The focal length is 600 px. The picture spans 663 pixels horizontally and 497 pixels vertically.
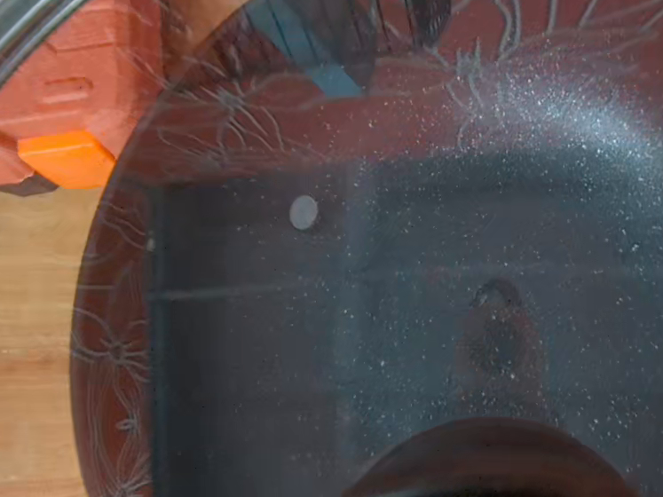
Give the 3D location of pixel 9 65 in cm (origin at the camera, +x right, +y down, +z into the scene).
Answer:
(-6.6, -3.7, 15.6)

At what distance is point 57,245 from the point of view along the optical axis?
35.9 cm

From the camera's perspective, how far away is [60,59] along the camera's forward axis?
31.4 cm

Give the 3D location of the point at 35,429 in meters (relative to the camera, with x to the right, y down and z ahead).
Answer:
(-0.138, 0.085, 0.340)

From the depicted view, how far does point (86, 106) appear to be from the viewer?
1.004 feet

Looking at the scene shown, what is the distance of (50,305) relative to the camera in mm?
352

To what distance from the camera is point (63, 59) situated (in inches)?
12.36

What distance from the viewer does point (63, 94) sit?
0.309m

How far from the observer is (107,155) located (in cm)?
32.3

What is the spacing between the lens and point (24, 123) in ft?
1.024

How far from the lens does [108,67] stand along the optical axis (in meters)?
0.309
